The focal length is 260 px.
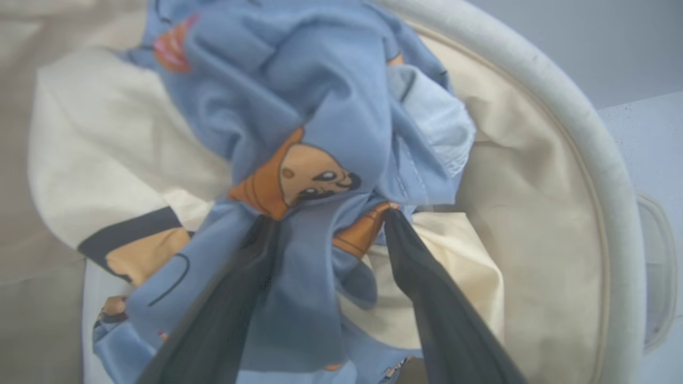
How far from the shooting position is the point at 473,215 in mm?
152

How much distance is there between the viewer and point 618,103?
0.539 feet

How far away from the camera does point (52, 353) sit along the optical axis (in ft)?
0.506

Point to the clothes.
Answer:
(331,106)

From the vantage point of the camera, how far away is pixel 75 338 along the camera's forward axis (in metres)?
0.168

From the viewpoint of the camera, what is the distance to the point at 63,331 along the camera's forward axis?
0.529 feet

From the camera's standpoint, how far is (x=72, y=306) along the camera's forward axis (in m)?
0.167
